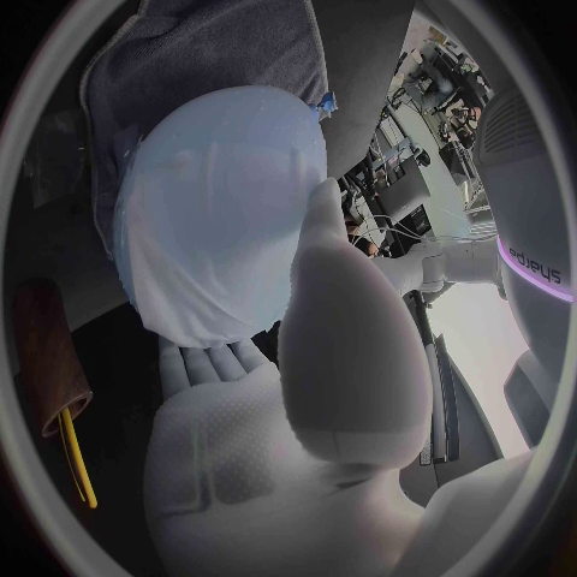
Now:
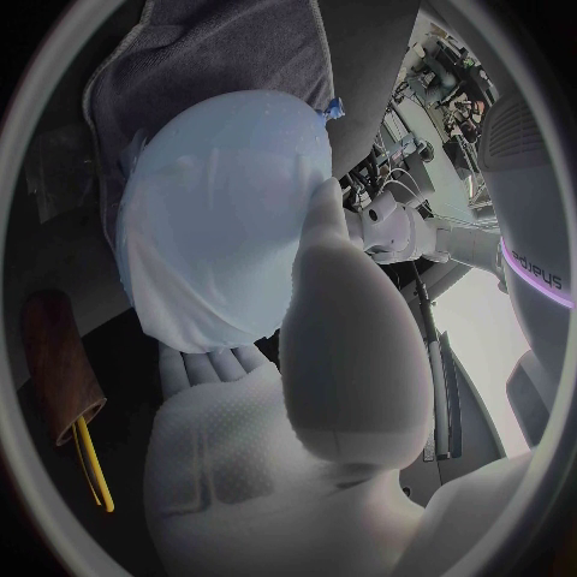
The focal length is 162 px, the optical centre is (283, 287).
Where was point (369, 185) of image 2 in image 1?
[365, 189]
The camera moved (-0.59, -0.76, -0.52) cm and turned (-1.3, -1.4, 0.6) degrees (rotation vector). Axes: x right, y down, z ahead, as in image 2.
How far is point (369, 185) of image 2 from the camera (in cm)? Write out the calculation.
Match in image 1: (365, 189)
Lens distortion: too large to triangulate
Depth by eye ≈ 67.6 cm
